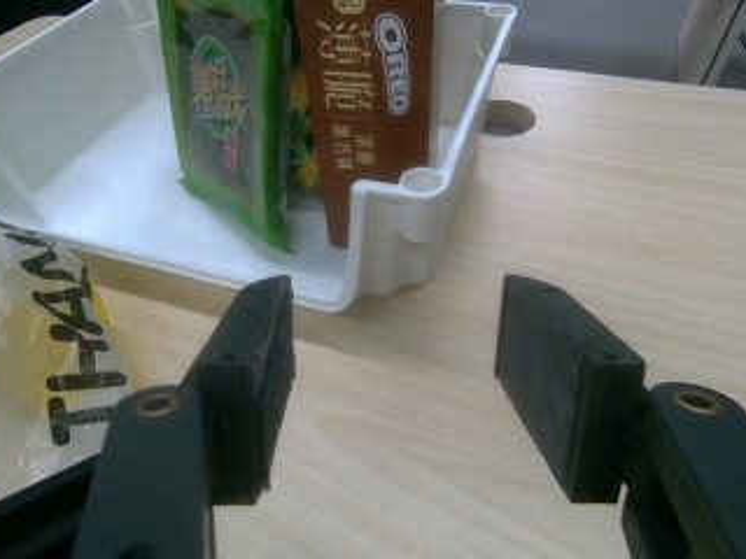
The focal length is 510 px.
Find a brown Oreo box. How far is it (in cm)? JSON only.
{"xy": [367, 40], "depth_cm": 19.4}
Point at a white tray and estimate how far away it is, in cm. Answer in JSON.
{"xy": [52, 124], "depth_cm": 34.4}
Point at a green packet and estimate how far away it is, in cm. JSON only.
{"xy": [222, 36], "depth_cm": 24.4}
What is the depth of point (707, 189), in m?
0.299
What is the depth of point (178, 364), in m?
0.247
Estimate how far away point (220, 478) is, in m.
0.075
